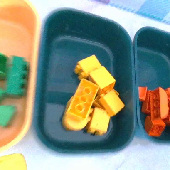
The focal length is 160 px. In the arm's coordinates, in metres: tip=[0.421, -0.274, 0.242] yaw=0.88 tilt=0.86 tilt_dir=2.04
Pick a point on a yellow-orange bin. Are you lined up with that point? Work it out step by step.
Yellow-orange bin: at (29, 120)
Where the gripper would land if it went straight down: (55, 156)
Gap right in the image: about -0.045 m
Gap up in the image: about 0.047 m
Image right, in the arm's axes = (cos(yaw), sin(yaw)) = (cos(0.88), sin(0.88)) = (0.637, 0.771)
Image up, in the arm's axes = (-sin(yaw), cos(yaw)) = (-0.771, 0.637)
Move = gap right * image right + gap up * image up = -0.045 * (0.637, 0.771) + 0.047 * (-0.771, 0.637) = (-0.065, -0.005) m
New position = tip + move = (0.421, -0.274) + (-0.065, -0.005) = (0.356, -0.279) m
Length of the move = sqrt((-0.065)^2 + (-0.005)^2) = 0.065 m
Lined up (within 0.02 m)? 0.065 >= 0.02, so no
